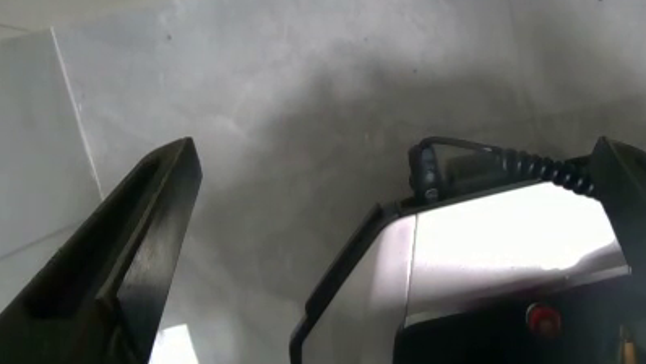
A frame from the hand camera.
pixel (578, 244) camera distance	434 mm
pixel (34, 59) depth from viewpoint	615 mm
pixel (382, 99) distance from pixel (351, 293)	285 mm
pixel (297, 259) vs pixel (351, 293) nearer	pixel (351, 293)
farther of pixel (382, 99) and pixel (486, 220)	pixel (382, 99)
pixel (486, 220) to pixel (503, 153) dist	57 mm
